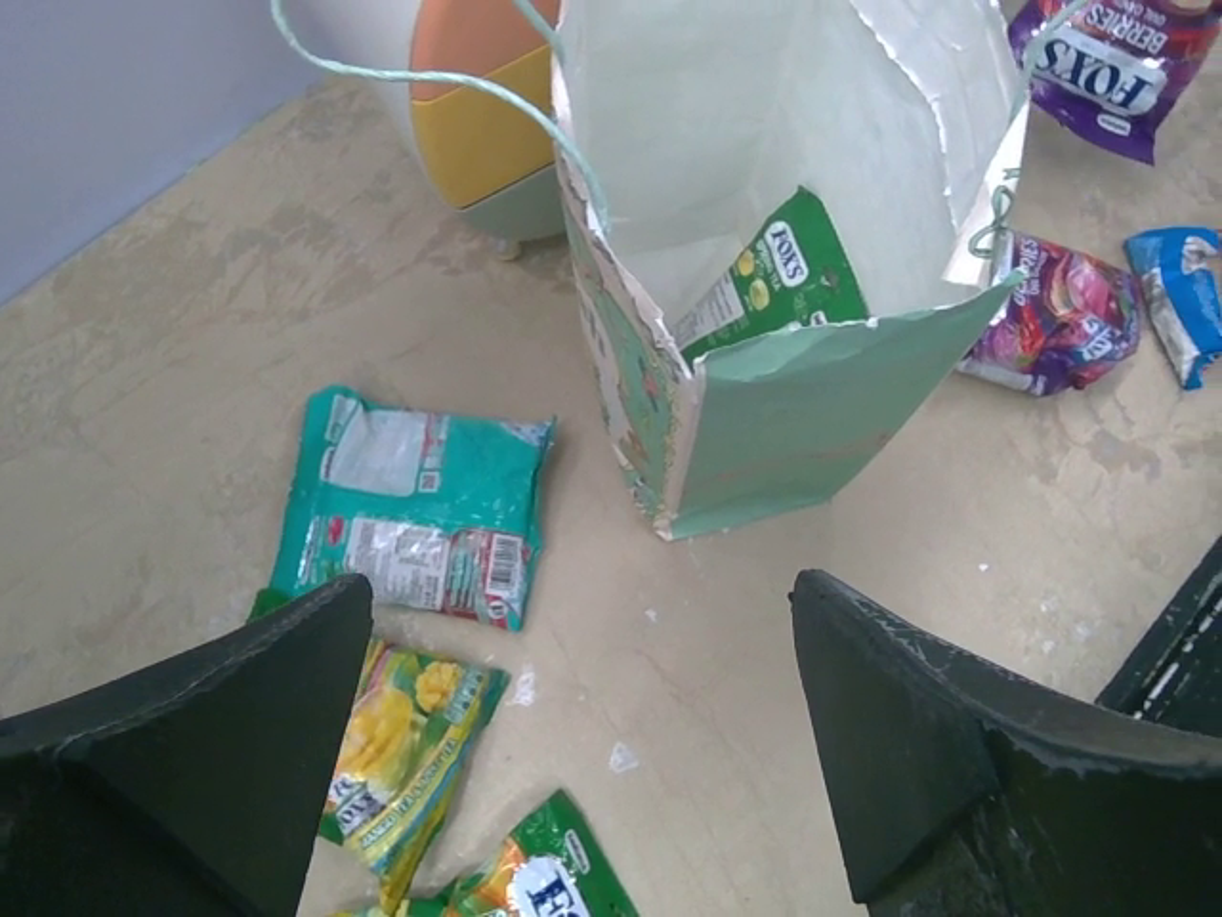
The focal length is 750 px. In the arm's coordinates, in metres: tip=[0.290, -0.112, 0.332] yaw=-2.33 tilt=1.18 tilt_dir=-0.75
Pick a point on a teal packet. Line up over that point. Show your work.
Teal packet: at (417, 501)
Where the gripper would land: (612, 687)
Error right in the picture ~ -0.115 m
Error up in the picture ~ 0.103 m
Picture right, in the arm's axes = (cos(yaw), sin(yaw)) = (cos(-2.33), sin(-2.33)) = (-0.688, -0.725)
Picture up, in the arm's axes = (-sin(yaw), cos(yaw)) = (0.725, -0.688)
Move = error right * picture right + error up * picture up = -0.115 * (-0.688, -0.725) + 0.103 * (0.725, -0.688) = (0.154, 0.013) m
Goal = tip + move = (0.290, -0.112) + (0.154, 0.013) = (0.444, -0.099) m
Length of the move = sqrt(0.154**2 + 0.013**2) = 0.155 m
Lined up to begin with (within 0.02 m)? 0.155 >= 0.02, so no
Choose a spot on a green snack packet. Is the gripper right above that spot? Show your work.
Green snack packet: at (791, 277)
Where the gripper would land: (612, 687)
Error right in the picture ~ 0.103 m
Error up in the picture ~ 0.214 m
Picture right, in the arm's axes = (cos(yaw), sin(yaw)) = (cos(-2.33), sin(-2.33)) = (-0.688, -0.725)
Picture up, in the arm's axes = (-sin(yaw), cos(yaw)) = (0.725, -0.688)
Move = error right * picture right + error up * picture up = 0.103 * (-0.688, -0.725) + 0.214 * (0.725, -0.688) = (0.084, -0.222) m
Goal = tip + move = (0.290, -0.112) + (0.084, -0.222) = (0.374, -0.334) m
Length of the move = sqrt(0.084**2 + (-0.222)**2) = 0.237 m
Lined up (within 0.02 m)? 0.237 >= 0.02, so no
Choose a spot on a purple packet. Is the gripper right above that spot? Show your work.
Purple packet: at (1066, 325)
Where the gripper would land: (612, 687)
Error right in the picture ~ 0.282 m
Error up in the picture ~ 0.210 m
Picture right, in the arm's axes = (cos(yaw), sin(yaw)) = (cos(-2.33), sin(-2.33)) = (-0.688, -0.725)
Picture up, in the arm's axes = (-sin(yaw), cos(yaw)) = (0.725, -0.688)
Move = error right * picture right + error up * picture up = 0.282 * (-0.688, -0.725) + 0.210 * (0.725, -0.688) = (-0.042, -0.349) m
Goal = tip + move = (0.290, -0.112) + (-0.042, -0.349) = (0.248, -0.461) m
Length of the move = sqrt((-0.042)**2 + (-0.349)**2) = 0.352 m
Lined up (within 0.02 m)? 0.352 >= 0.02, so no
